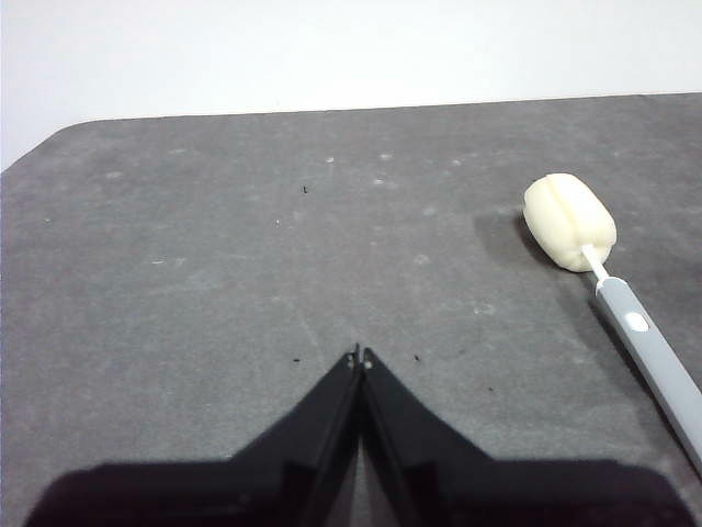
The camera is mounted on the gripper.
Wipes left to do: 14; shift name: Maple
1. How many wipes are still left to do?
14 wipes
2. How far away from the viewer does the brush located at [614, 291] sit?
31.2 cm
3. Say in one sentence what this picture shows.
A gripper points out over a dark grey surface, with a cream, sponge-like head on a grey handle lying at the right.
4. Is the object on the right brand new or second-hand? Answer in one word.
Unknown
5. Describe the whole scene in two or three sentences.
A dark grey, slightly marked surface fills most of the view, with a plain white background behind it. On the right lies a tool with a rounded cream head and a grey handle that runs out of the frame. The dark fingers of a gripper reach in from the bottom and meet near the middle.
